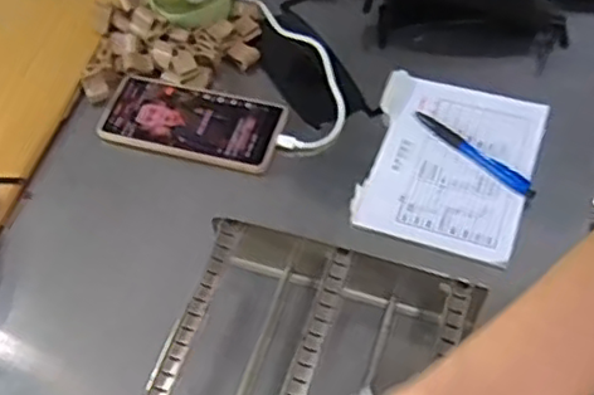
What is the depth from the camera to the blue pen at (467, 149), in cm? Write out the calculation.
Opposite edges: (413, 114), (534, 194)
True size parallel to the image plane ≈ 12.4 cm
Apparent size = √((534 − 413)² + (194 − 114)²) = 145 px
Focal length ≈ 750 px
Distance = focal length × true size / apparent size = 750 × 12.4 / 145 = 64.1 cm
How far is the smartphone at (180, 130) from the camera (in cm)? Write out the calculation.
Opposite edges: (108, 105), (276, 141)
True size parallel to the image plane ≈ 15.8 cm
Apparent size = √((276 − 108)² + (141 − 105)²) = 172 px
Distance = focal length × true size / apparent size = 750 × 15.8 / 172 = 68.9 cm
